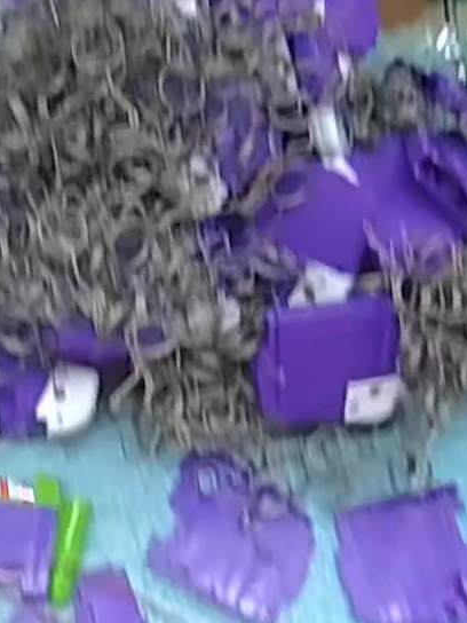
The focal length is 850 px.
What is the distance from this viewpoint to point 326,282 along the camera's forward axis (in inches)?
13.94

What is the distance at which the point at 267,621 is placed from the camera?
1.166 ft

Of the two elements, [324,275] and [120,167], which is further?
[324,275]

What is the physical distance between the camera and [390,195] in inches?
14.49

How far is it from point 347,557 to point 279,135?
17.3 centimetres

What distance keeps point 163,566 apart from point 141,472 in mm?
37

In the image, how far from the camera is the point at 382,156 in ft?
1.251

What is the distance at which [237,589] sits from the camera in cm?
35.8

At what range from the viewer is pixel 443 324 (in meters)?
0.350

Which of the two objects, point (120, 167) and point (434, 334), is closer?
point (120, 167)

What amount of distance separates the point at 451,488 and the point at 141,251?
17.3 centimetres

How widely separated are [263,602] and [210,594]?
0.069 ft

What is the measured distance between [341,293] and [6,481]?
15.5 centimetres

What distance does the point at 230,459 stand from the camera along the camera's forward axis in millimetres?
375

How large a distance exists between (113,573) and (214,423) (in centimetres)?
6.9

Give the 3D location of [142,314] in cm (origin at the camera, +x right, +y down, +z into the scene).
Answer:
(-3.3, 0.0, 30.8)

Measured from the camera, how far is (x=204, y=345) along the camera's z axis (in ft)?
1.144

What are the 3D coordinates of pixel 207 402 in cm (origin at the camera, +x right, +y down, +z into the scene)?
(-1.1, 3.5, 35.3)

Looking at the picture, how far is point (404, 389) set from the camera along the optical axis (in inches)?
14.41

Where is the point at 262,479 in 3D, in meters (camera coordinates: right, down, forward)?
(0.011, 0.068, 0.377)
